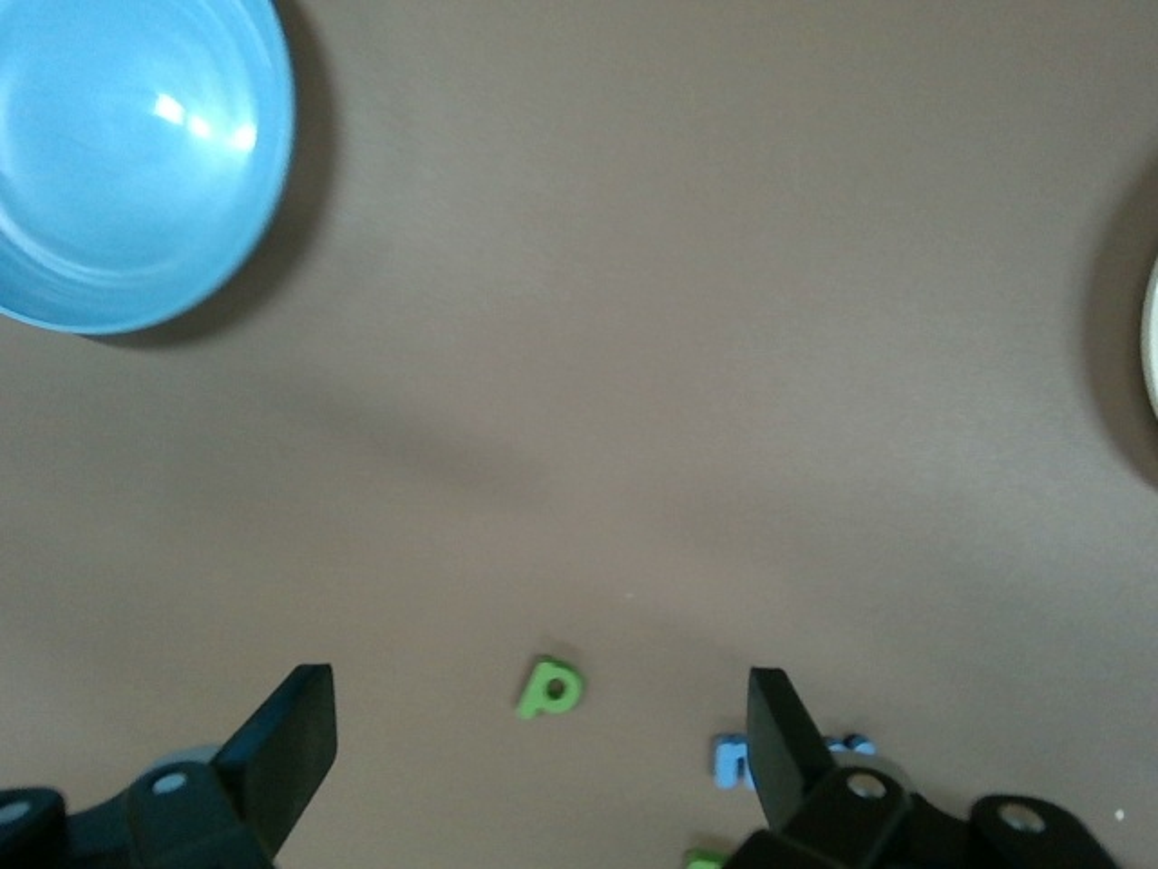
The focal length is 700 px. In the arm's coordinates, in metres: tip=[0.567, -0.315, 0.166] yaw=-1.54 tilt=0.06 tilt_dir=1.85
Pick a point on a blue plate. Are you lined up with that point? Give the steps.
Blue plate: at (127, 156)
Going straight down, the gripper lands at: (583, 535)
Gap right in the image ≈ -0.206 m
Gap up in the image ≈ 0.180 m
Image right, in the arm's axes = (cos(yaw), sin(yaw)) = (cos(-1.54), sin(-1.54)) = (0.031, -1.000)
Image up, in the arm's axes = (-sin(yaw), cos(yaw)) = (1.000, 0.031)
Move = gap right × image right + gap up × image up = -0.206 × (0.031, -1.000) + 0.180 × (1.000, 0.031) = (0.174, 0.212) m
New position = tip + move = (0.567, -0.315) + (0.174, 0.212) = (0.741, -0.103) m
Length of the move = √(0.174² + 0.212²) = 0.274 m
Lined up (within 0.02 m)? 0.274 ≥ 0.02, so no
